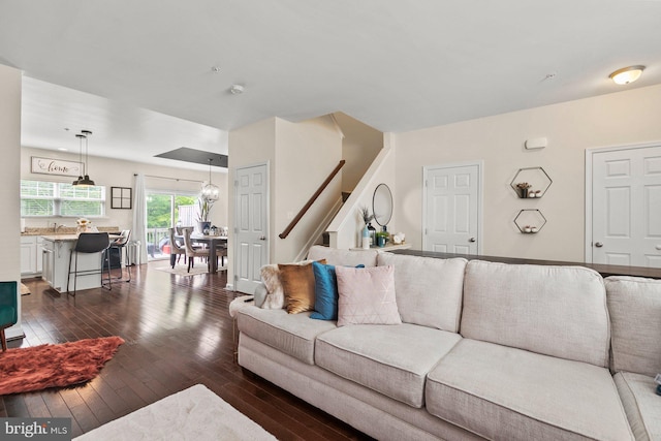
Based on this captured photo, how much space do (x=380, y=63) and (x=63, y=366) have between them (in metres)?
3.79

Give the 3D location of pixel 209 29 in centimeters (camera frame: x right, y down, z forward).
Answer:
(-96, -152, 238)

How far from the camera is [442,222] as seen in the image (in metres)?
4.84

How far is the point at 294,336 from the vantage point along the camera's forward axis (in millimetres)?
1970

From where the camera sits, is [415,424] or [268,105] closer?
[415,424]

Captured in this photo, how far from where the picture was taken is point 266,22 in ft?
7.53

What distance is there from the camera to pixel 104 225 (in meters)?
7.48

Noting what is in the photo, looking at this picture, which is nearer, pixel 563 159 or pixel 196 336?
pixel 196 336

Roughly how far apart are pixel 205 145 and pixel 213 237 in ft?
6.49

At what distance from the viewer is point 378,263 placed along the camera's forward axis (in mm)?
2467

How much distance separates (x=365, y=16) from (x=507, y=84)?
6.82 ft

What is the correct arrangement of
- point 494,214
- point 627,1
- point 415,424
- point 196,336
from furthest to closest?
point 494,214 > point 196,336 > point 627,1 > point 415,424

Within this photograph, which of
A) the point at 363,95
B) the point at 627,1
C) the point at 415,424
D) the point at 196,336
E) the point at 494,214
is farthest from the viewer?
the point at 494,214

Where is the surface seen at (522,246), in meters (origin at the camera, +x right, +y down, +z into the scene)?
(2.69, 0.36, 4.21)

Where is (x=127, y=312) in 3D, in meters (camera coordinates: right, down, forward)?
(-2.60, 1.18, 3.84)

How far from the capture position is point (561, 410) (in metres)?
1.16

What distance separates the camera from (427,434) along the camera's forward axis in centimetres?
145

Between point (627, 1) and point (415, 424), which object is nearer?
point (415, 424)

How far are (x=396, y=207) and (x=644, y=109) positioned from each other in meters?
3.26

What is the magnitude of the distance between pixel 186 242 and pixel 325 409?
576 centimetres

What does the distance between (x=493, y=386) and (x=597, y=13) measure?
2.70m

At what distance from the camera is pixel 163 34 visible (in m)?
2.45

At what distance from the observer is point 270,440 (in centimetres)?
160
